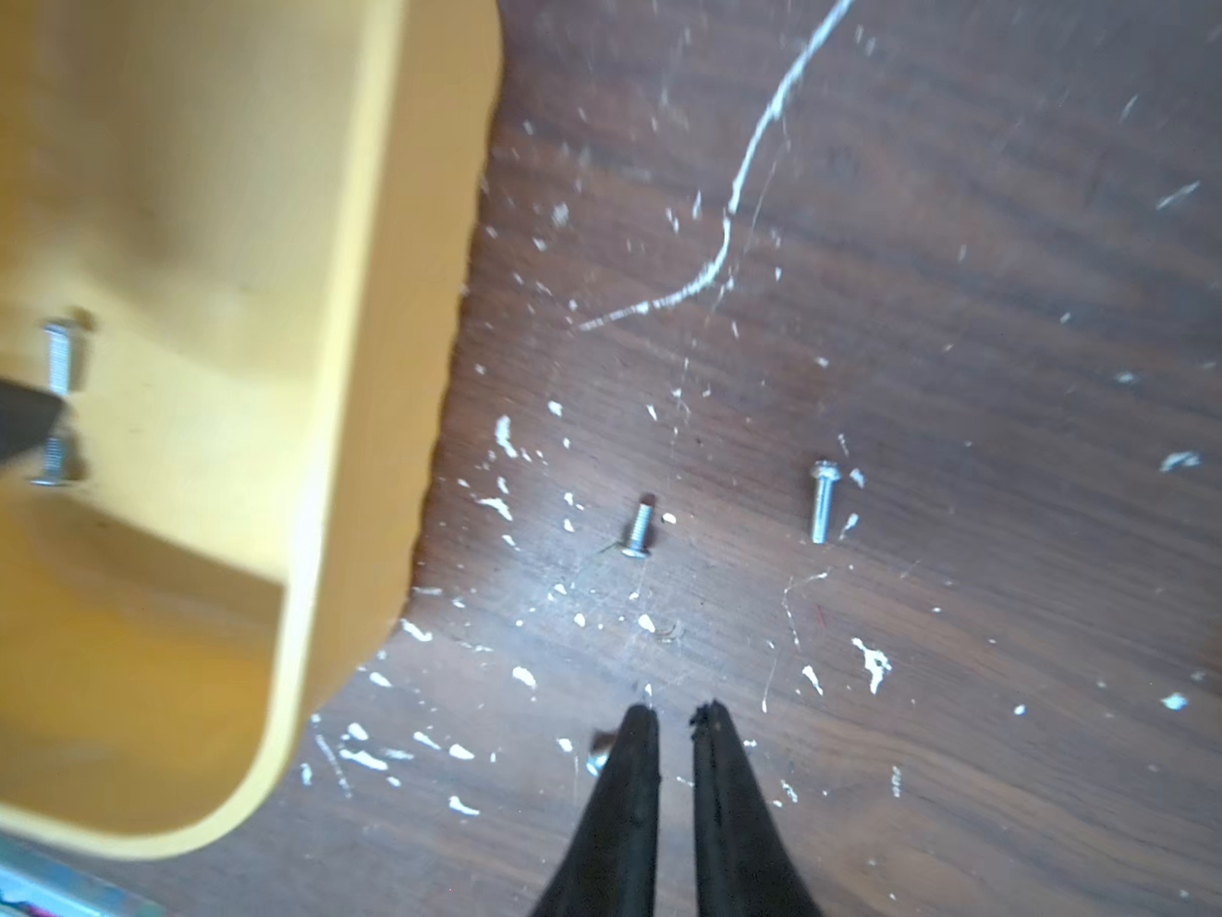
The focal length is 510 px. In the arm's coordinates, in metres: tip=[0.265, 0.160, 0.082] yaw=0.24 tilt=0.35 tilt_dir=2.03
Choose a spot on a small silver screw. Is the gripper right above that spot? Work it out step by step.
Small silver screw: at (827, 472)
Spot straight below the gripper: (687, 585)
Error right in the picture ≈ 0.043 m
Error up in the picture ≈ 0.037 m
Picture right, in the arm's axes = (cos(yaw), sin(yaw)) = (cos(0.24), sin(0.24)) = (0.971, 0.238)
Picture up, in the arm's axes = (-sin(yaw), cos(yaw)) = (-0.238, 0.971)
Move = error right · picture right + error up · picture up = 0.043 · (0.971, 0.238) + 0.037 · (-0.238, 0.971) = (0.033, 0.046) m
Goal = tip + move = (0.265, 0.160) + (0.033, 0.046) = (0.298, 0.206) m
Distance to move = √(0.033² + 0.046²) = 0.057 m
Lined up (within 0.02 m)? 0.057 ≥ 0.02, so no
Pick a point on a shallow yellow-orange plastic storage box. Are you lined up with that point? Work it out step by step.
Shallow yellow-orange plastic storage box: at (205, 170)
Spot straight below the gripper: (687, 585)
Error right in the picture ≈ -0.153 m
Error up in the picture ≈ 0.123 m
Picture right, in the arm's axes = (cos(yaw), sin(yaw)) = (cos(0.24), sin(0.24)) = (0.971, 0.238)
Picture up, in the arm's axes = (-sin(yaw), cos(yaw)) = (-0.238, 0.971)
Move = error right · picture right + error up · picture up = -0.153 · (0.971, 0.238) + 0.123 · (-0.238, 0.971) = (-0.178, 0.083) m
Goal = tip + move = (0.265, 0.160) + (-0.178, 0.083) = (0.087, 0.243) m
Distance to move = √((-0.178)² + 0.083²) = 0.196 m
Lined up (within 0.02 m)? 0.196 ≥ 0.02, so no
